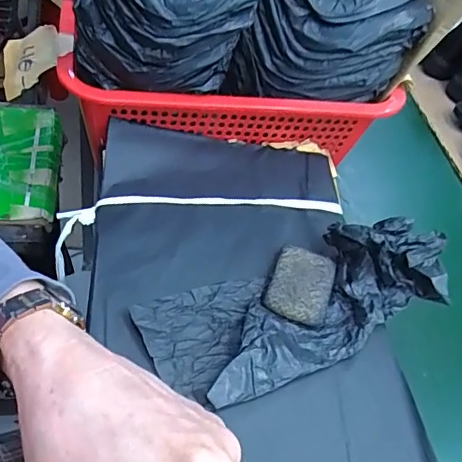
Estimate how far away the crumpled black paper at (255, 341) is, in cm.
39.0
